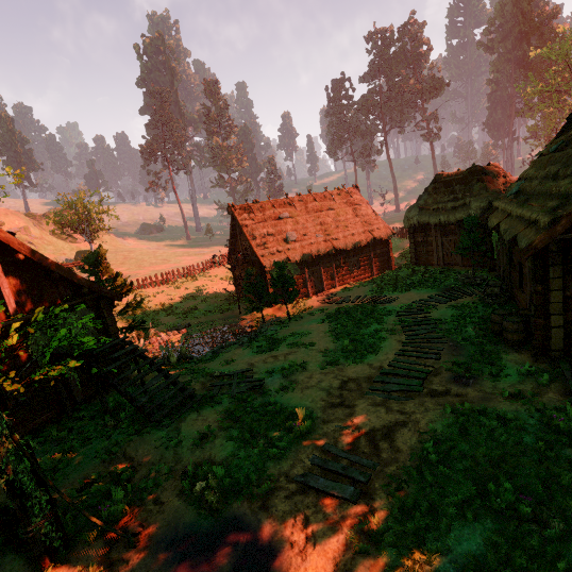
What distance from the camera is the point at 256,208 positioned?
1092 inches

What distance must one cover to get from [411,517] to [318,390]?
5.21m

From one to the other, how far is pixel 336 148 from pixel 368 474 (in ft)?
262

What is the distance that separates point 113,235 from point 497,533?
2932 inches

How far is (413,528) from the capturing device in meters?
5.57

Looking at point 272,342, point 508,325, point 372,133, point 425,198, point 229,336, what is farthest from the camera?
point 372,133

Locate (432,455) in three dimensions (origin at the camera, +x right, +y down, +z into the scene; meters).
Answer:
(2.99, 3.46, 6.79)

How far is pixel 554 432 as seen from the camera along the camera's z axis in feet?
22.5

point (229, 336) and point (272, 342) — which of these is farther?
point (229, 336)

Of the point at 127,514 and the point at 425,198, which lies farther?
the point at 425,198

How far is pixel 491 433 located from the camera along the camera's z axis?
7.16 m

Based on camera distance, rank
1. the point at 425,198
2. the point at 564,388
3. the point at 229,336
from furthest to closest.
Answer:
the point at 425,198, the point at 229,336, the point at 564,388

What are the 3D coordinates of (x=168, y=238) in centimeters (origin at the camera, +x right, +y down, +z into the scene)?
(-2507, -1015, 7453)

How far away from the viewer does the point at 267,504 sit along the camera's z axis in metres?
6.76

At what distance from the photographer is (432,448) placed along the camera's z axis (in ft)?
22.8

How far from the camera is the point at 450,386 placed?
9630 mm

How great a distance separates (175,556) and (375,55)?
8122 centimetres

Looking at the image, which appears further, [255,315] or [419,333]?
[255,315]

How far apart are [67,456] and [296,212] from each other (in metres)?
22.7

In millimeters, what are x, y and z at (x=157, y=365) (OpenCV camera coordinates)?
(-4239, 2649, 11551)

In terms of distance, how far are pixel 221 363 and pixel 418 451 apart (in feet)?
32.7

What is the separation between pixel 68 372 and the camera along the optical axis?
12.6 metres

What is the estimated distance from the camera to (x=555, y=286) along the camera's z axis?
9348 millimetres
